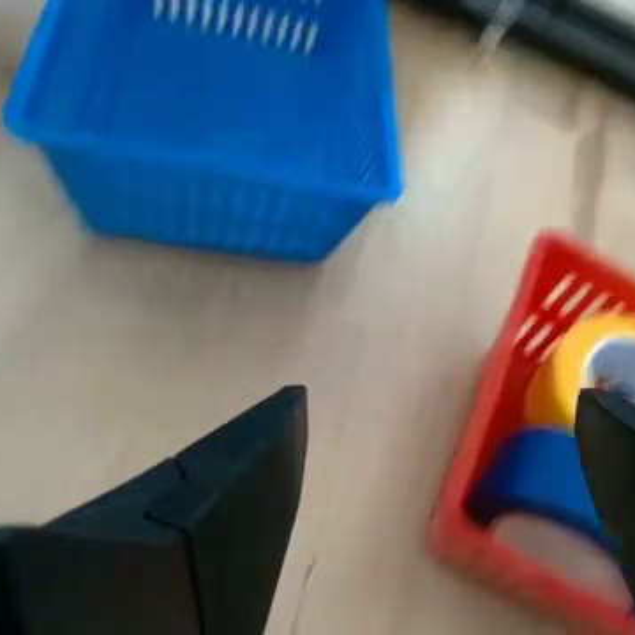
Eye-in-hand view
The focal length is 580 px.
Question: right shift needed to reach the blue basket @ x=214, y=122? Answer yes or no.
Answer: no

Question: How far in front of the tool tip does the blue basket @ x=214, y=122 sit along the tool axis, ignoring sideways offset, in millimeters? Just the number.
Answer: 163

